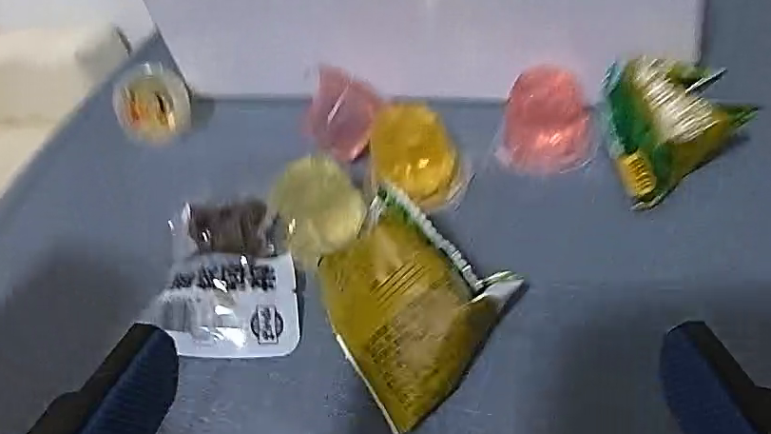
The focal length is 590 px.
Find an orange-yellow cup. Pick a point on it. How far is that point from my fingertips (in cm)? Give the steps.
Where the fingertips would meet: at (417, 323), depth ≈ 12.9 cm
Orange-yellow cup: at (414, 151), depth ≈ 23.6 cm
Forward = object depth - fingertip depth = 23.6 - 12.9 = 10.7 cm
Right of the fingertips ≈ 0.0 cm
Down from the fingertips ≈ -4.1 cm
Distance = sqrt(forward^2 + right^2 + down^2) = sqrt(10.7^2 + 0.0^2 + (-4.1)^2) = 11.5 cm
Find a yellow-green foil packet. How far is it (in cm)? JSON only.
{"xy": [410, 313], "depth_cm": 17.6}
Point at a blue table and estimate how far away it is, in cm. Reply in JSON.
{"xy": [757, 266], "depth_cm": 18.6}
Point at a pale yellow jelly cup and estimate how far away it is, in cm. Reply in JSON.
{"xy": [319, 204], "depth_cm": 22.8}
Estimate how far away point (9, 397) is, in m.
0.208
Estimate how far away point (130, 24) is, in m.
0.816
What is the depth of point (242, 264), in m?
0.223
